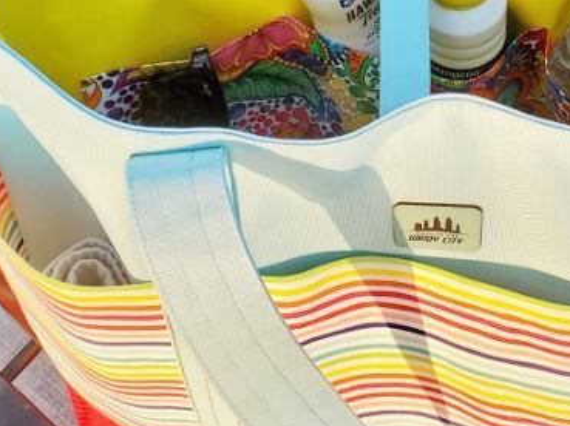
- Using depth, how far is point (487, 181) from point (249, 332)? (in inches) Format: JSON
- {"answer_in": 5.6}
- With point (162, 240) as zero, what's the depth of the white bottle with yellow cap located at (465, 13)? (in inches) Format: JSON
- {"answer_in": 6.5}
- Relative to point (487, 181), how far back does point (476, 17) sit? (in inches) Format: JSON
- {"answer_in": 5.4}
